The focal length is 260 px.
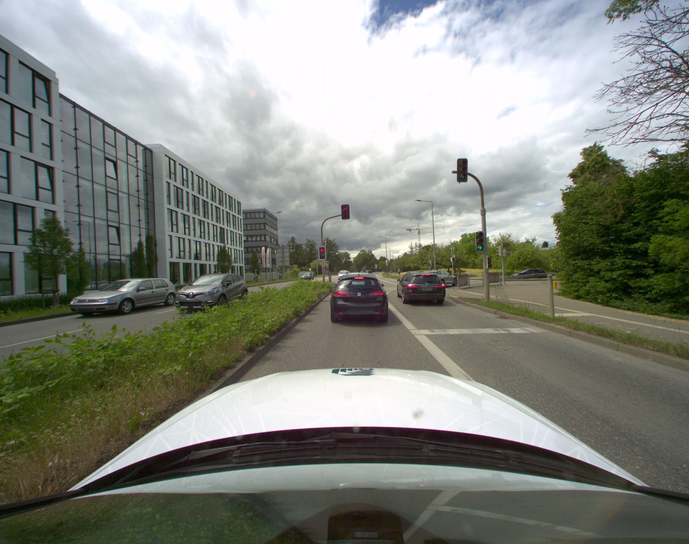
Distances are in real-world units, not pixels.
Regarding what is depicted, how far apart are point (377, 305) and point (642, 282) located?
388 inches

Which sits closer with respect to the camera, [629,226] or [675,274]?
[675,274]

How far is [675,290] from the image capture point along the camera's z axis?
8.51 metres

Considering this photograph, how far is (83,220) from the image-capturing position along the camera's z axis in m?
24.4

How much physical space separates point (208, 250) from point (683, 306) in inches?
1964

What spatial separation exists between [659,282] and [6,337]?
19.5 metres

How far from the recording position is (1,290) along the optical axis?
57.1 feet

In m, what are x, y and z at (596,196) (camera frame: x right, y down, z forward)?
(11.37, -3.35, 11.86)

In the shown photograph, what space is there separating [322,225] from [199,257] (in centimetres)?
2949

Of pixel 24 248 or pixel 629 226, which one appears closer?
pixel 629 226

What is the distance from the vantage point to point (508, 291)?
642 inches

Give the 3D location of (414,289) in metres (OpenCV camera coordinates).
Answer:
(2.75, 0.82, 10.98)

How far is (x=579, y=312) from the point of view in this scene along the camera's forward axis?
8964 mm

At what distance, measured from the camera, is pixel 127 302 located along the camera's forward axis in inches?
415

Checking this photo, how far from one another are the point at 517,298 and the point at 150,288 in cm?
1744

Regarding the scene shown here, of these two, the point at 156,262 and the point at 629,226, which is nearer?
the point at 629,226

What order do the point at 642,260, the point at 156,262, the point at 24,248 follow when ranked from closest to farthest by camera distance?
the point at 642,260, the point at 24,248, the point at 156,262

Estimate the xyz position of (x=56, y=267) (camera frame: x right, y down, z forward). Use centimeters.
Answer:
(-1871, -19, 1646)

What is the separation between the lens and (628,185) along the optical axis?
10.4m

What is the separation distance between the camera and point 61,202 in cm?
2125

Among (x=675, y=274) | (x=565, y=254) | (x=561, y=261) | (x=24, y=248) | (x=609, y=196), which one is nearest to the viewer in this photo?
(x=675, y=274)

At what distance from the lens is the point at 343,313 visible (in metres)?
7.35

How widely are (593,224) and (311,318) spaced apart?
1220cm
